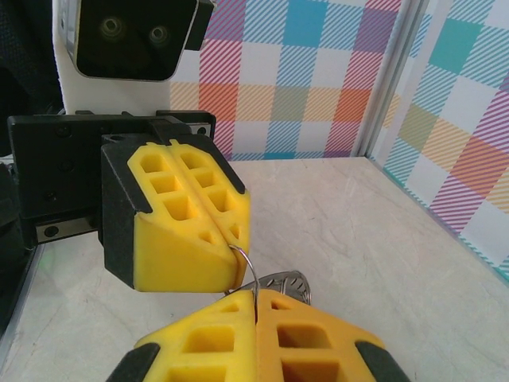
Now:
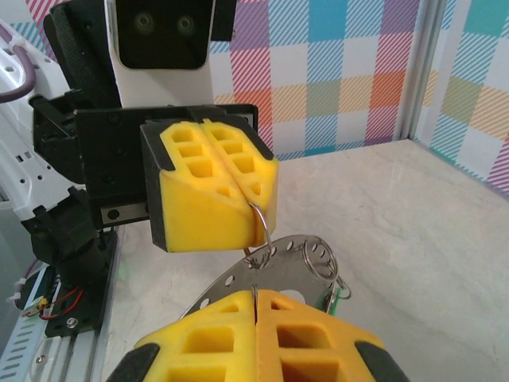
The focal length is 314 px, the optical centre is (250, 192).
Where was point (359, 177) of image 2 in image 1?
[314, 188]
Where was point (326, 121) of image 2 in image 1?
[289, 127]
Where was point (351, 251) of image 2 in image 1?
[296, 264]
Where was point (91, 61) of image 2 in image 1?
moved
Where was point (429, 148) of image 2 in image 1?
[383, 168]
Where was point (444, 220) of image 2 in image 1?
[388, 242]
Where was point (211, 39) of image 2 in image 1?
moved
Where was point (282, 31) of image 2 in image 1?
[258, 28]
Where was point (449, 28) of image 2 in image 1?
[416, 57]
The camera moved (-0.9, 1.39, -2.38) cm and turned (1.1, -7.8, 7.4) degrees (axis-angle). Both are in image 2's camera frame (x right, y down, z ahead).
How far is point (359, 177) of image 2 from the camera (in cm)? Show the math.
Match in image 1: (314, 188)
Lens distortion: small
With the camera's turn undone = (314, 188) rotated by (-1.1, 7.8, -7.4) degrees = (359, 183)
Parallax in y = 183 - 177 = 6 px, too small to triangulate
Depth ≈ 67.8 cm
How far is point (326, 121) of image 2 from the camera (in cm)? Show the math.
Match in image 1: (289, 127)
Lens distortion: small
With the camera's turn undone = (289, 127) rotated by (-1.1, 7.8, -7.4) degrees = (324, 124)
Parallax in y = 124 - 121 = 3 px, too small to triangulate
Depth ≈ 79.8 cm
